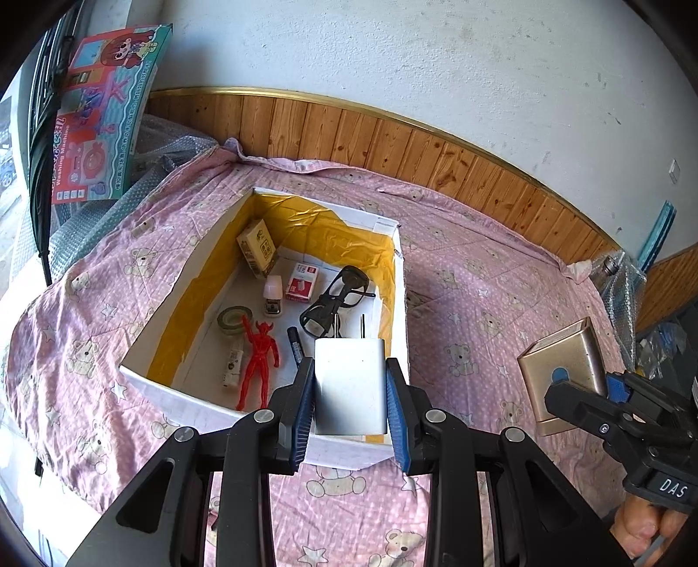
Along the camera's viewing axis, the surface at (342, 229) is 391mm out.
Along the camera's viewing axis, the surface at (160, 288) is 332mm out.
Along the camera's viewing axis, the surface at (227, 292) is 360mm out.
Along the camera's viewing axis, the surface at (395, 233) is 363mm out.
